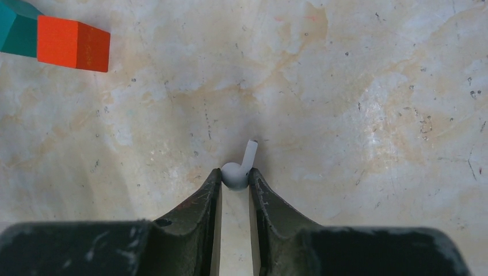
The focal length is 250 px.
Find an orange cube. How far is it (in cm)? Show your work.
Location: (73, 43)
Edge pixels: (69, 67), (76, 21)
Size in pixels = sqrt((76 - 69)**2 + (67 - 21)**2) = 47 px
Real size ~ 2.5 cm
Depth = focal length * real size / size in pixels = 250 * 2.5 / 47 = 13.3 cm
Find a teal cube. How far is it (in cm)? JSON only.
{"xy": [19, 14], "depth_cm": 13.7}
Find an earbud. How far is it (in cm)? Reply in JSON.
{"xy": [234, 171], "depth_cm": 14.1}
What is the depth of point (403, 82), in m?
0.13
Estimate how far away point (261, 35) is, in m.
0.14
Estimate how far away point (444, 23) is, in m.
0.12
